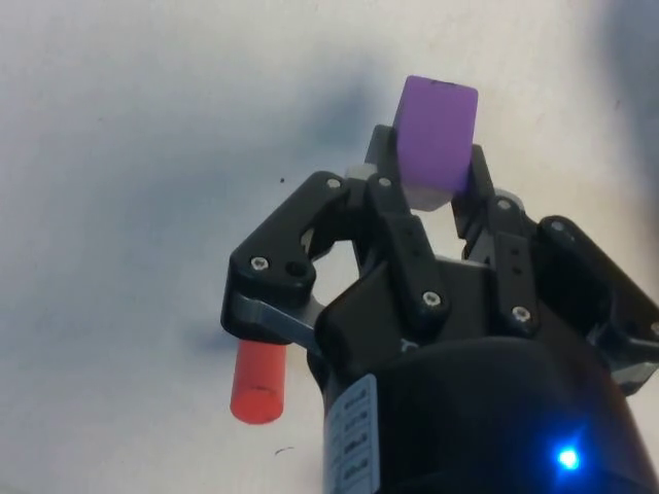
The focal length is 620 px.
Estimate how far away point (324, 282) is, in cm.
36.3
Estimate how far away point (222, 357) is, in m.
0.399
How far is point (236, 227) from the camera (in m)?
0.340
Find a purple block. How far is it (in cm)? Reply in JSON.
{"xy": [436, 115], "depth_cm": 21.4}
